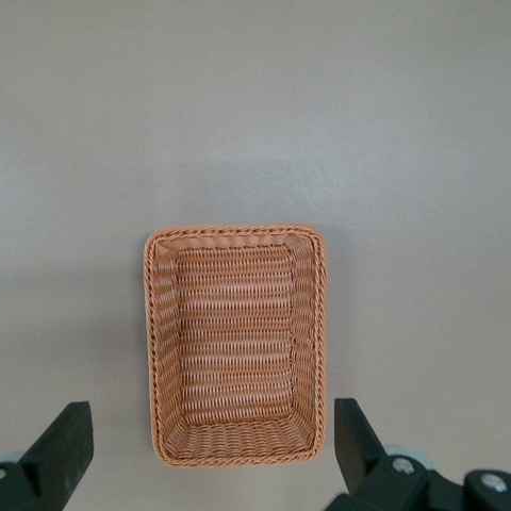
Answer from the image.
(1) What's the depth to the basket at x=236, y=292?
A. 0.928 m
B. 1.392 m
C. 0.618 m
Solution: C.
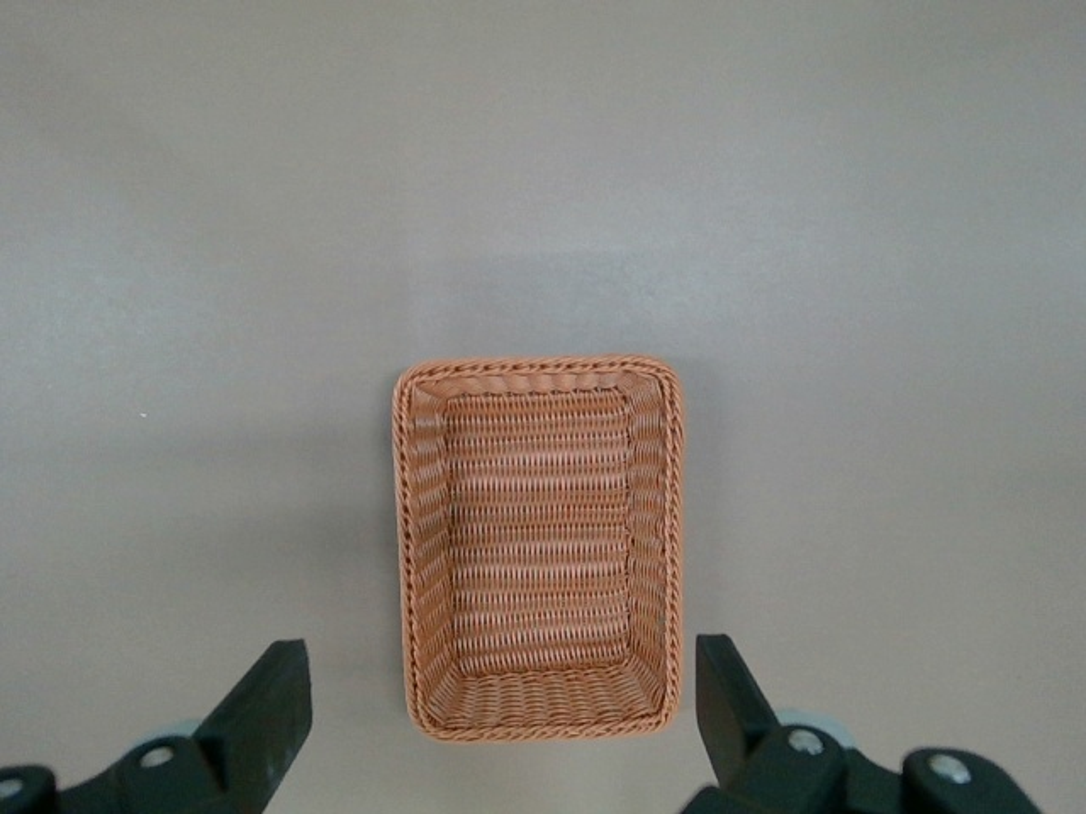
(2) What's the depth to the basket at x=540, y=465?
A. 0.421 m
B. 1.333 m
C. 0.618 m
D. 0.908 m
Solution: C.
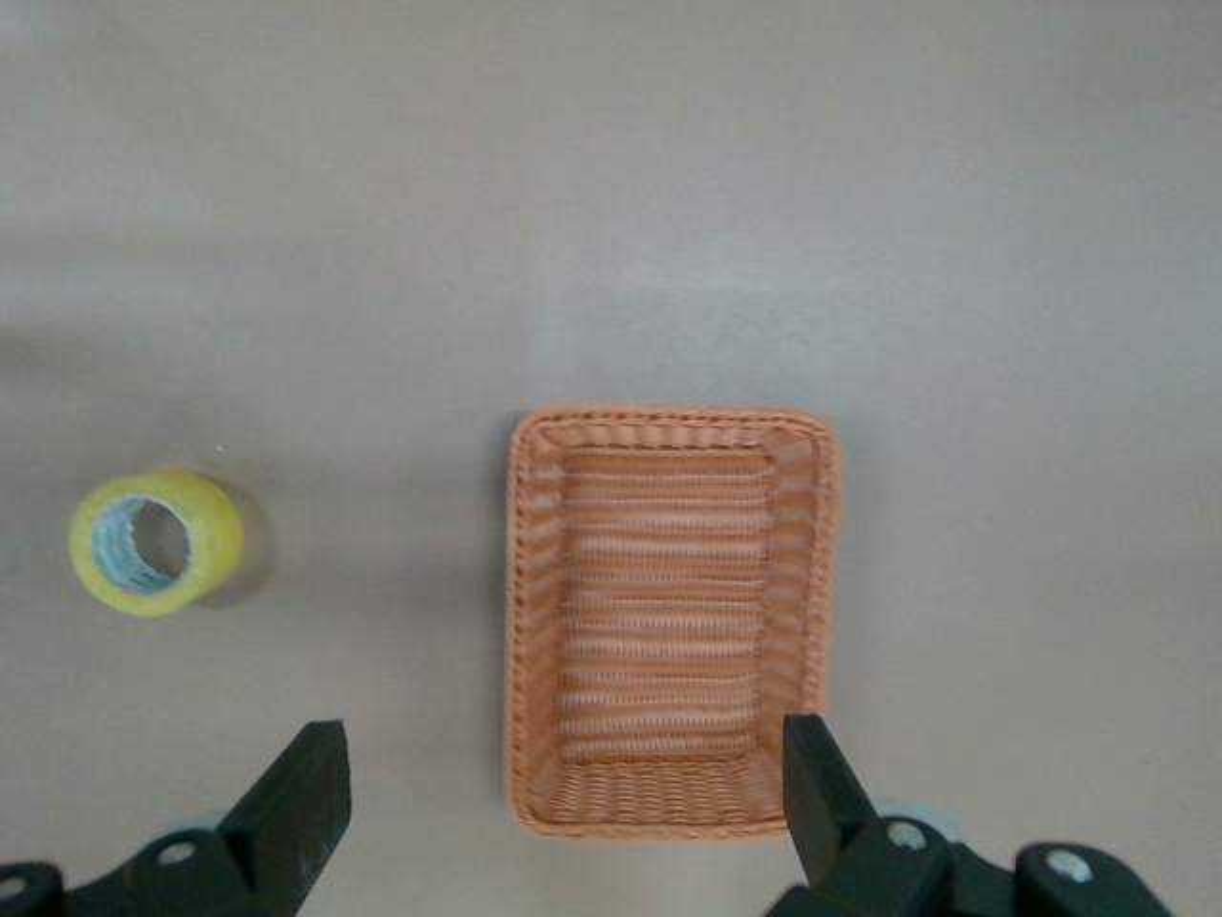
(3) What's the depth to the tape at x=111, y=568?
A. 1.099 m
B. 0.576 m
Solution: B.
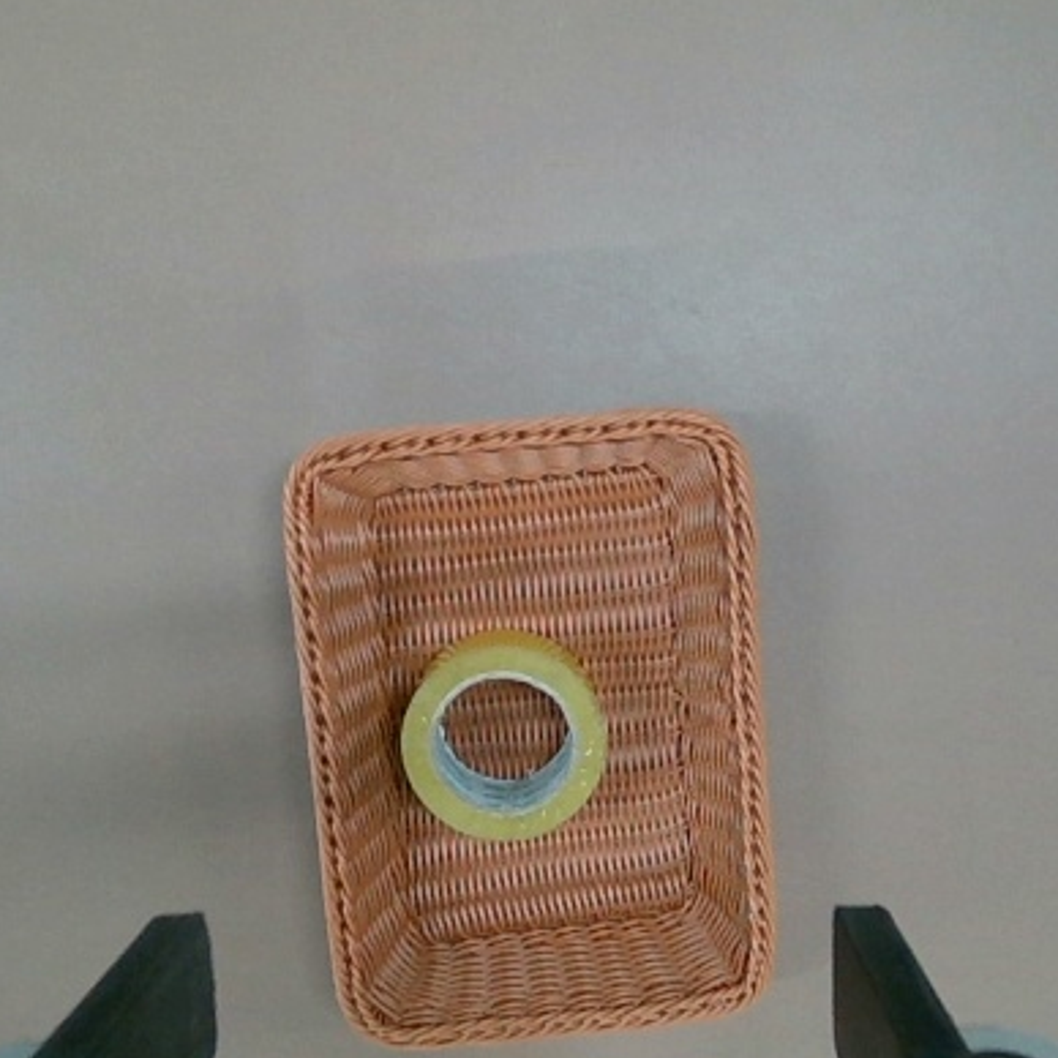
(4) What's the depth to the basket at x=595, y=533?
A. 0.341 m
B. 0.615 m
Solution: B.
